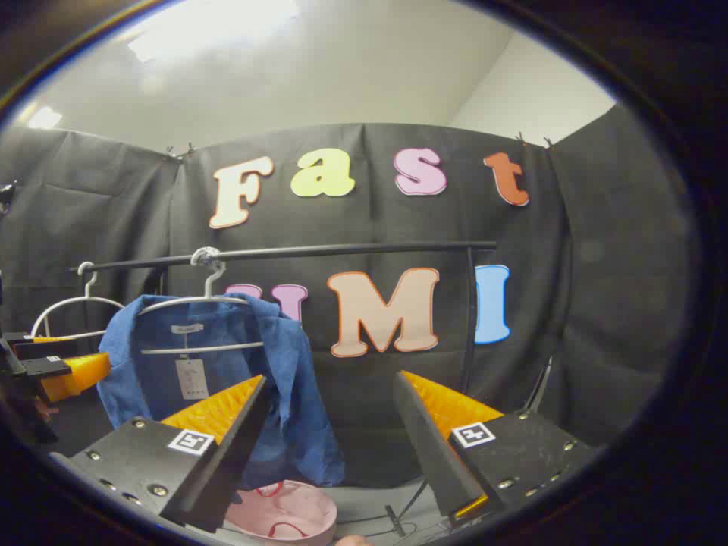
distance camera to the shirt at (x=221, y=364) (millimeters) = 335
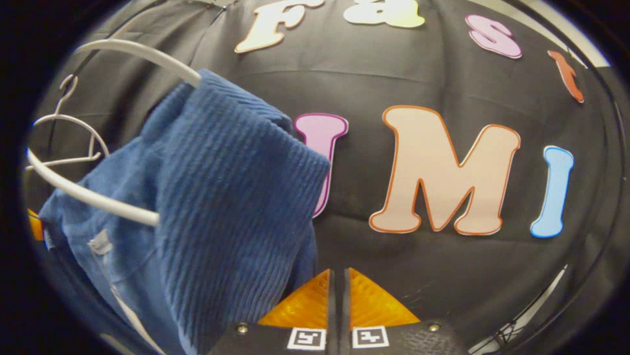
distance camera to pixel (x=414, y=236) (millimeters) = 415
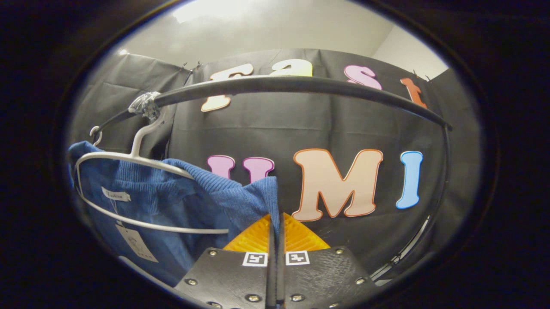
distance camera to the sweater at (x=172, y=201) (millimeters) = 143
